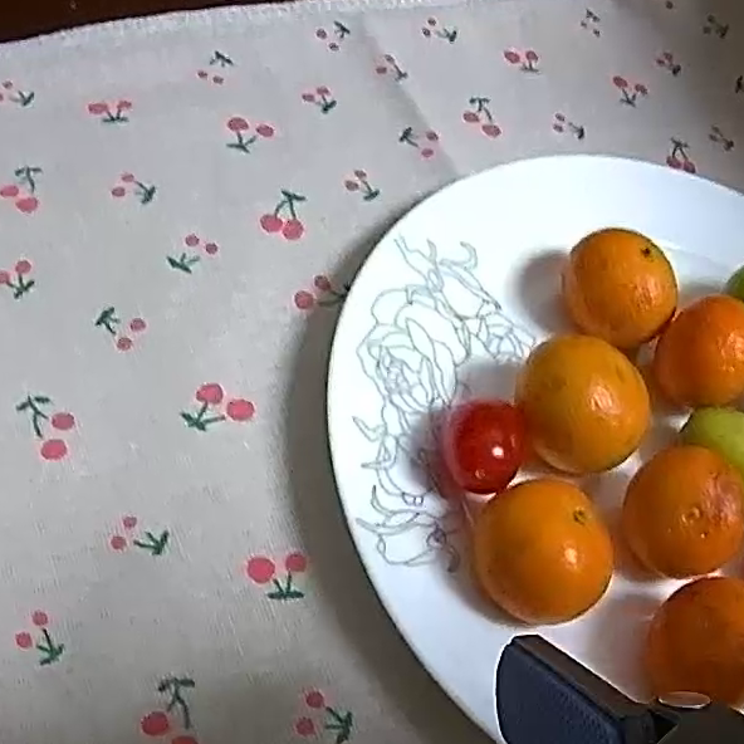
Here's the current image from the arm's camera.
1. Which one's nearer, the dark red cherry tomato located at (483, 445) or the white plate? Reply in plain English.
The dark red cherry tomato, by the look of it.
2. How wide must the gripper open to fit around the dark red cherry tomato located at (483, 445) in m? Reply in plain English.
My estimate is 0.020 m.
